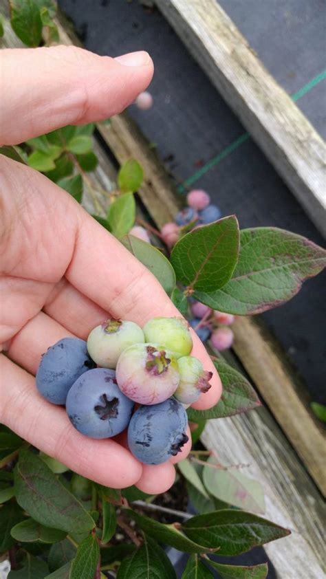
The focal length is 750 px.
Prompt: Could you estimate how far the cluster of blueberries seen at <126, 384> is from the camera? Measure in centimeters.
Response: Maybe 18.7 cm.

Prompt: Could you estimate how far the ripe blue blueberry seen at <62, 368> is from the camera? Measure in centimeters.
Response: Maybe 19.9 cm.

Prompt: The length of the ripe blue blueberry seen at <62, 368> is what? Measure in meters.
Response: Roughly 0.018 m at its longest.

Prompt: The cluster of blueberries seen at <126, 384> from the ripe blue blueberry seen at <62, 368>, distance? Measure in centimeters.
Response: Looks like 2.1 cm.

